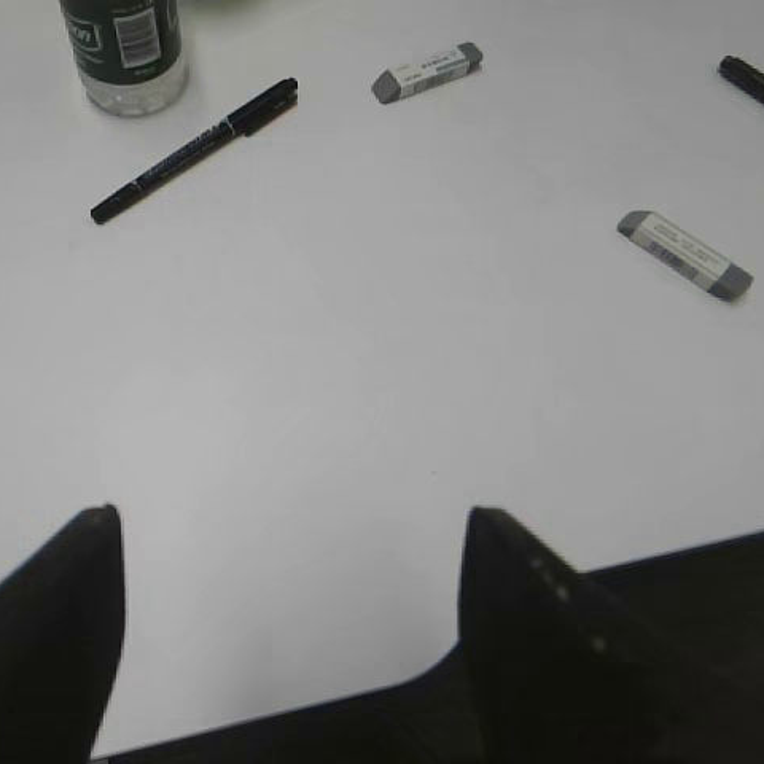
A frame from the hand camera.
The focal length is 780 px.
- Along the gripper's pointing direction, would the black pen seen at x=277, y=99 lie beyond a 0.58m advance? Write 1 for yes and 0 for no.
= 0
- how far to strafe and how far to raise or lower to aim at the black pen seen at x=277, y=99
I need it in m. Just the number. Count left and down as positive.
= [+0.003, -0.047]
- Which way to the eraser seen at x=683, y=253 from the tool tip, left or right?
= right
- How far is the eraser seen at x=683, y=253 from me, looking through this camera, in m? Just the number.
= 0.392
